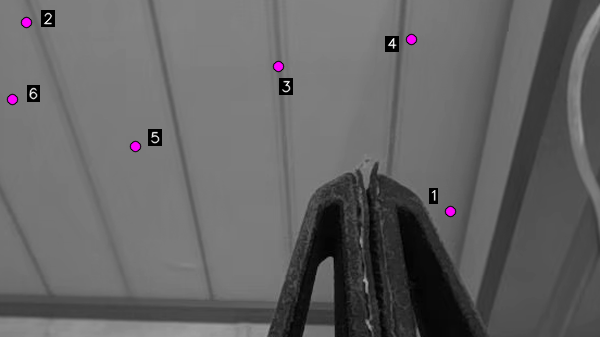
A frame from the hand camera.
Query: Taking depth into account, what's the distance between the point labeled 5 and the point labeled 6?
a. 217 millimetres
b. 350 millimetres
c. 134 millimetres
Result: c. 134 millimetres
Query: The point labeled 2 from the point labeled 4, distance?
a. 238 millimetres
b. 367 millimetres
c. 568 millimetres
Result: b. 367 millimetres
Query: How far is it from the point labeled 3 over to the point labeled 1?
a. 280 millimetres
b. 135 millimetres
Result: a. 280 millimetres
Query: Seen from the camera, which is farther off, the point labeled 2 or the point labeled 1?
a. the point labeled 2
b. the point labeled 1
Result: b. the point labeled 1
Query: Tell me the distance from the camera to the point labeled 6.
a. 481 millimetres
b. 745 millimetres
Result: b. 745 millimetres
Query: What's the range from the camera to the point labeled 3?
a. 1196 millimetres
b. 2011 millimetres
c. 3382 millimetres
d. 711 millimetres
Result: d. 711 millimetres
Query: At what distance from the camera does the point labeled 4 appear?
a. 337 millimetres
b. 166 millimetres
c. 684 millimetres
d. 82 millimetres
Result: c. 684 millimetres
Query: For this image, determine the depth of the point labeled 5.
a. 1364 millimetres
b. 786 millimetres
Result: b. 786 millimetres
